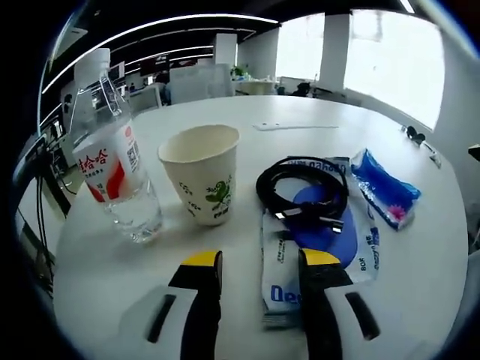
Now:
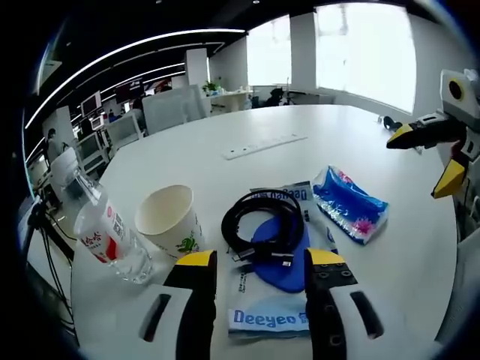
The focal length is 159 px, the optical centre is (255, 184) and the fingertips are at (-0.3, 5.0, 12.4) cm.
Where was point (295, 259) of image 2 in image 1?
[345, 227]
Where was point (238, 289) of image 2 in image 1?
[276, 257]
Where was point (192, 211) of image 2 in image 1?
[235, 152]
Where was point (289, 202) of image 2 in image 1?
[330, 173]
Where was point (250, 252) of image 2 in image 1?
[296, 212]
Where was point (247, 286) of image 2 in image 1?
[286, 256]
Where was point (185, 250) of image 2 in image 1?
[215, 199]
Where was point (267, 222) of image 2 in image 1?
[307, 188]
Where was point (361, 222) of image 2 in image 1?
[394, 208]
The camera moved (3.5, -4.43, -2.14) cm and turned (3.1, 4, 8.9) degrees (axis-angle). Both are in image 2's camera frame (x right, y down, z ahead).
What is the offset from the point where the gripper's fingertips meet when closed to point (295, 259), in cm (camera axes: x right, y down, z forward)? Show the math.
In image 1: (345, 227)
Lens distortion: too large to triangulate
Estimated depth ≈ 16.3 cm
Right of the camera ≈ 4.6 cm
Down from the camera ≈ 8.6 cm
Offset = (right, down, depth) − fingertips = (4.6, 8.6, 16.3) − (-0.3, 5.0, 12.4) = (4.9, 3.6, 3.9) cm
Would closing now pinch that exact spot? no
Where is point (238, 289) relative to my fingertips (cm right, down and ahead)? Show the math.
In image 1: (276, 257)
Lens distortion: too large to triangulate
Estimated depth ≈ 13.7 cm
Right of the camera ≈ -1.8 cm
Down from the camera ≈ 10.7 cm
Offset = (right, down, depth) − fingertips = (-1.8, 10.7, 13.7) − (-0.3, 5.0, 12.4) = (-1.5, 5.7, 1.3) cm
Would closing now pinch that exact spot? no
